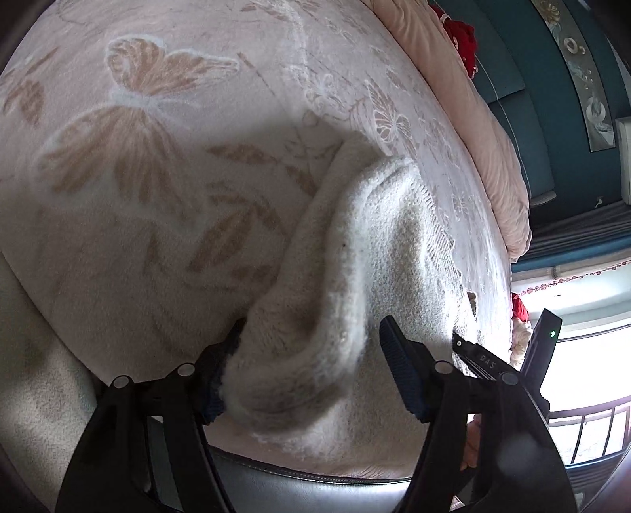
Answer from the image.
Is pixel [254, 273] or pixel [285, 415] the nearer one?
pixel [285, 415]
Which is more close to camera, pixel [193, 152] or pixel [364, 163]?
pixel [193, 152]
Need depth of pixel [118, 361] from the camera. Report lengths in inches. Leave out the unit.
2.6
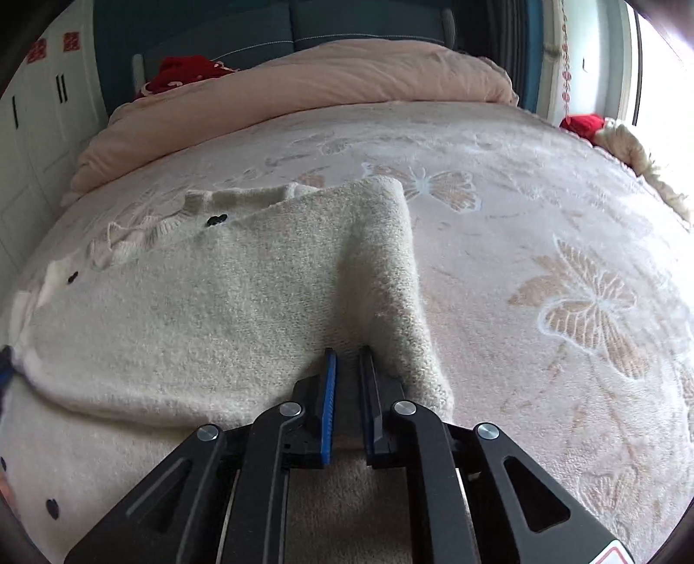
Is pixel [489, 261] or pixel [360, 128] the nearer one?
pixel [489, 261]
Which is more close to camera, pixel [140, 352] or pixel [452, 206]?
pixel [140, 352]
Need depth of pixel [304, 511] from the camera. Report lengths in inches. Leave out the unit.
3.0
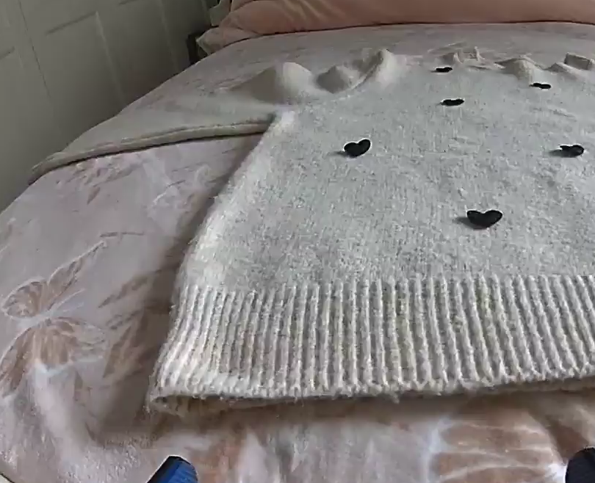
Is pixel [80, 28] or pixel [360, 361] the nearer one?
pixel [360, 361]
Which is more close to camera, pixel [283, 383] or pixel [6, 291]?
pixel [283, 383]
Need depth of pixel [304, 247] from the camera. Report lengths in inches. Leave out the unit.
9.3
